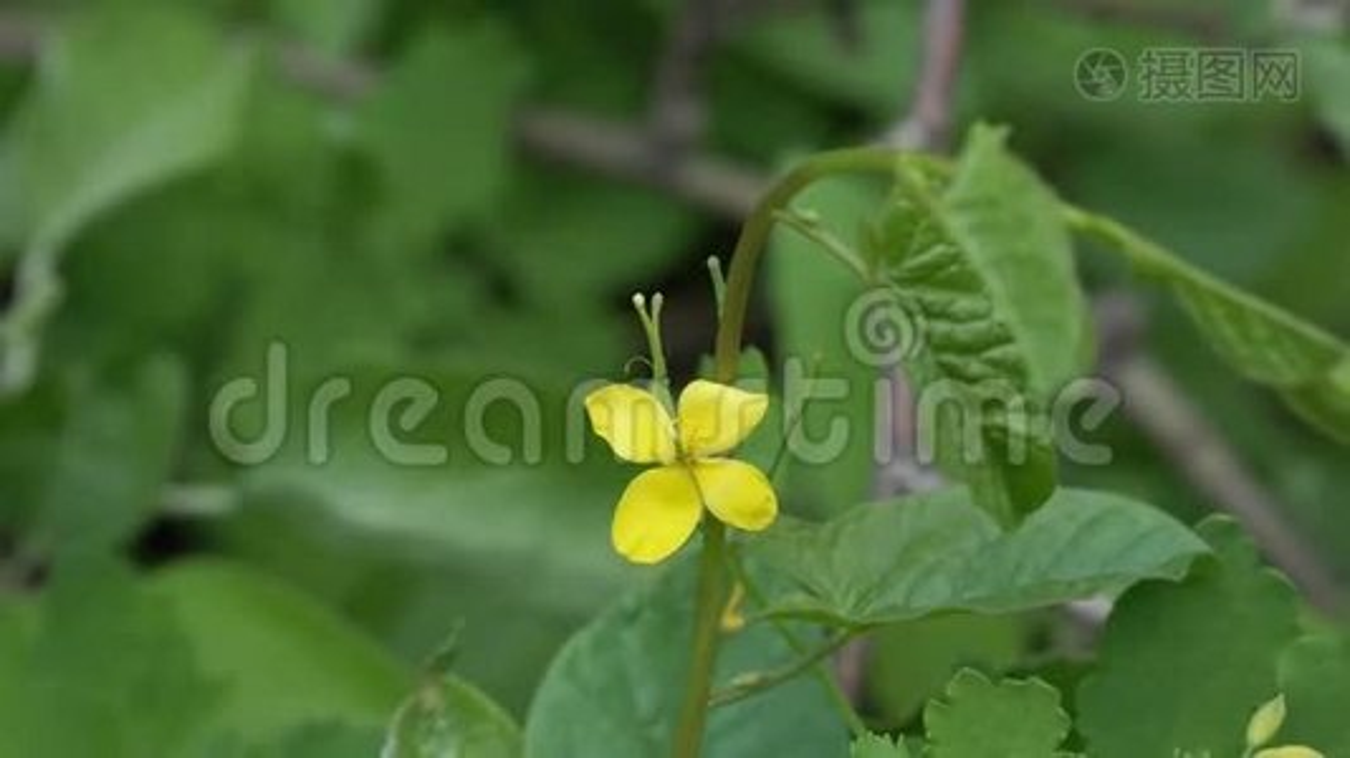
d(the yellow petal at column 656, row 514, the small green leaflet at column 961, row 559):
3.9 cm
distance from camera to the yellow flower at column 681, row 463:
44.7 cm
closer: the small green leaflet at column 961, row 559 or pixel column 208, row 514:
the small green leaflet at column 961, row 559
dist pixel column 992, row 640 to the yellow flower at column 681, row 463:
18.4 cm
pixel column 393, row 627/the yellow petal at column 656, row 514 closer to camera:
the yellow petal at column 656, row 514
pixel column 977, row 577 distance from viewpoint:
46.2 cm
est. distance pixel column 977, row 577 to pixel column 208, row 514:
25.6 cm
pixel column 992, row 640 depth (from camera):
62.2 cm
